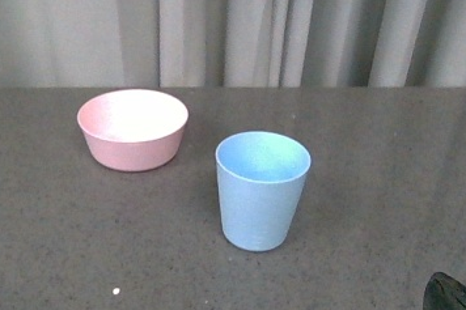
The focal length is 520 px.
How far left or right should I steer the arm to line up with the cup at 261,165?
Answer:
To be in line with the cup at 261,165, the fingertips should slide 7.9cm to the right.
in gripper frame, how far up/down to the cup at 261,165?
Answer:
The gripper's vertical error to the cup at 261,165, expressed in its own frame, is 16.2cm down.
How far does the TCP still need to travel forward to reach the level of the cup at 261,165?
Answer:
In the pointing direction, the distance still to close between the jaws and the cup at 261,165 is 33.7cm.
